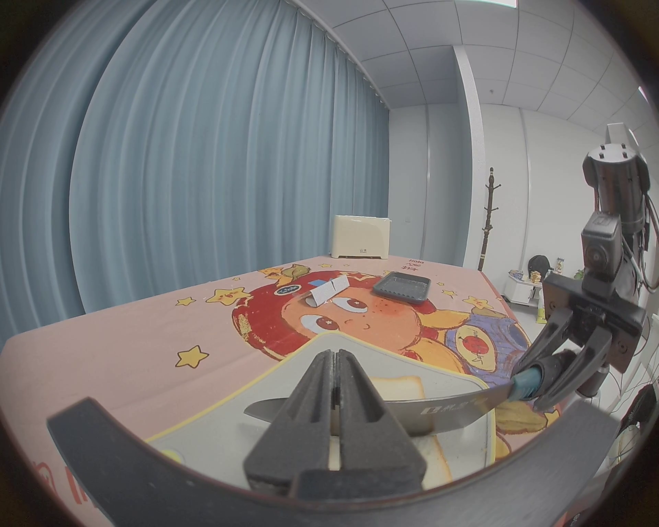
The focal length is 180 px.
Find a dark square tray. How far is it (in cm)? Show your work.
Pixel: (401, 286)
Edge pixels: (377, 282), (428, 292)
Size in pixels = sqrt((428 - 377)**2 + (292 - 282)**2) = 52 px
Physical size ~ 11.3 cm
Distance = focal length * physical size / size in pixels = 180 * 11.3 / 52 = 39.1 cm
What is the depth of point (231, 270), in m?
0.889
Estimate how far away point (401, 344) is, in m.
0.199
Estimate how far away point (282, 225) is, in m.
1.162
